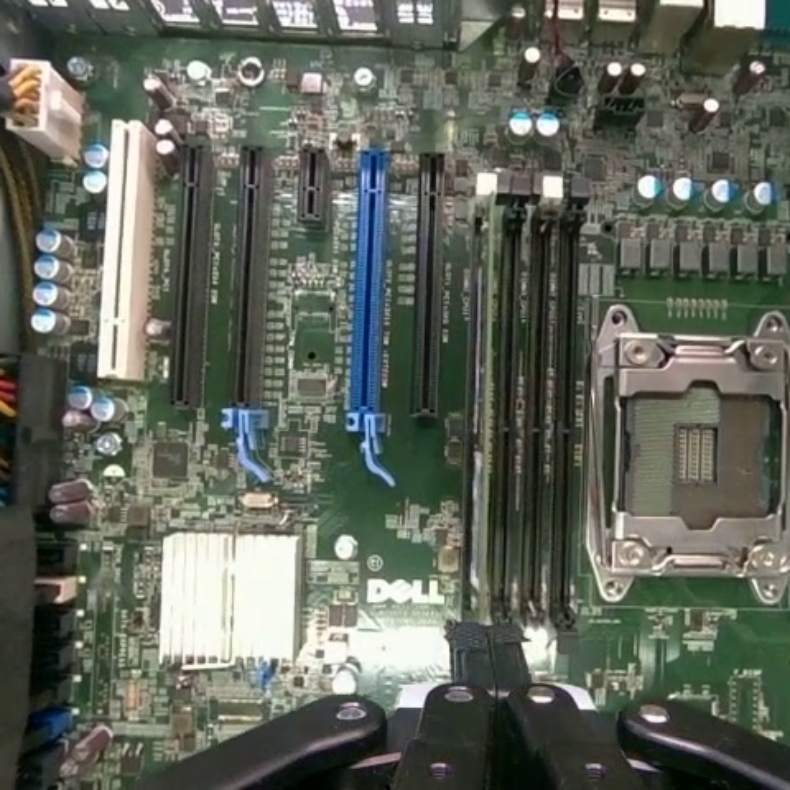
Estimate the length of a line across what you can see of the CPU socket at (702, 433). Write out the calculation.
Physical size ≈ 8.4 cm
Edge pixels: (700, 577), (705, 336)
Apparent size = √((705 - 700)² + (577 - 336)²) = 241 px
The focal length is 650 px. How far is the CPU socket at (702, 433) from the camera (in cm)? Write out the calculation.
Distance = focal length × physical size / apparent size = 650 × 8.4 / 241 = 22.7 cm
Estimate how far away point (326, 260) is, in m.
0.229
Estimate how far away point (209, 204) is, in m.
0.226
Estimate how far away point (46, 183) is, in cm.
22.5
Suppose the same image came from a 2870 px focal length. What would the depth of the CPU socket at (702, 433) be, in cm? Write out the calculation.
Distance = focal length × physical size / apparent size = 2870 × 8.4 / 241 = 100.0 cm
